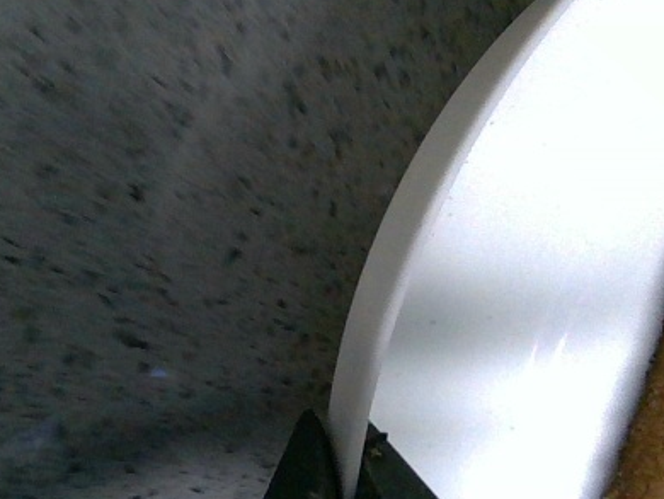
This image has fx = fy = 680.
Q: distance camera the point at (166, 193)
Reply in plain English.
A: It's 10.2 cm away.
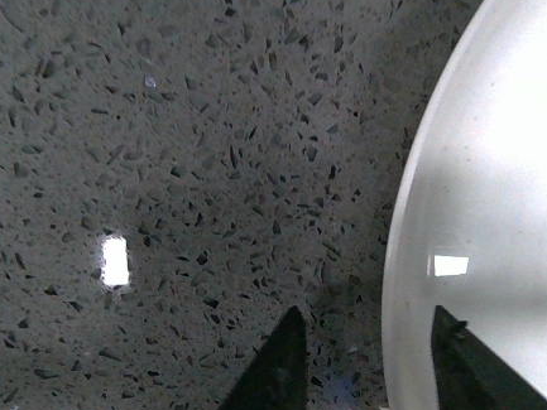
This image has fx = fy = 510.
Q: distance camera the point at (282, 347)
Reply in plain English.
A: It's 8.5 cm away.
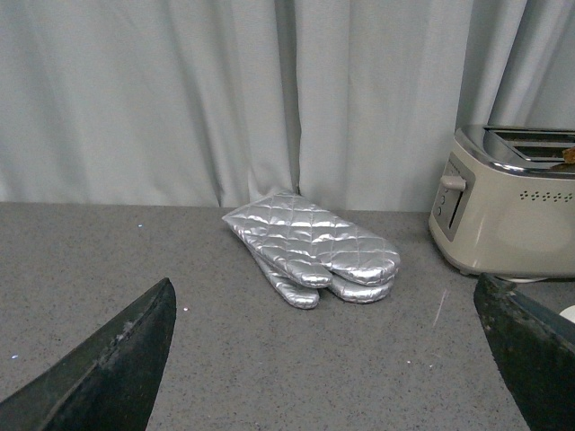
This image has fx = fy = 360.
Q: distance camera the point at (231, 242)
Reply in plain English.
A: It's 59.6 cm away.
